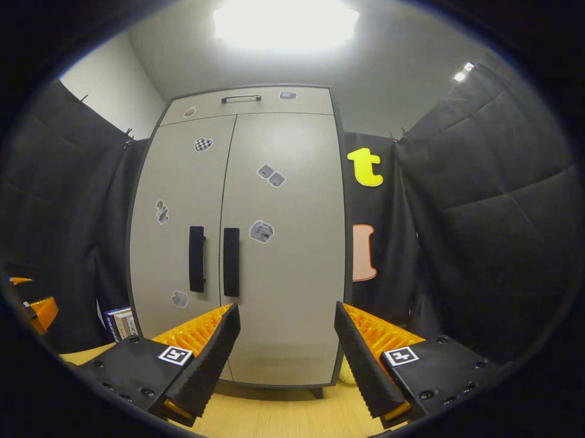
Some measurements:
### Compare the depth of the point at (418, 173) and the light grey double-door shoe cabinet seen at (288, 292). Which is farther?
the point at (418, 173)

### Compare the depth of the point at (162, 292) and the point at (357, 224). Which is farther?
the point at (357, 224)

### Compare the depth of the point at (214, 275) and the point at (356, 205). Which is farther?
the point at (356, 205)

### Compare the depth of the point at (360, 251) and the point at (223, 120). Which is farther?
the point at (360, 251)

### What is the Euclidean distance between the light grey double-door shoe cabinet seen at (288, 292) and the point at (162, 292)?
about 28.9cm

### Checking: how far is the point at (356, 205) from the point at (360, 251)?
about 28.4cm

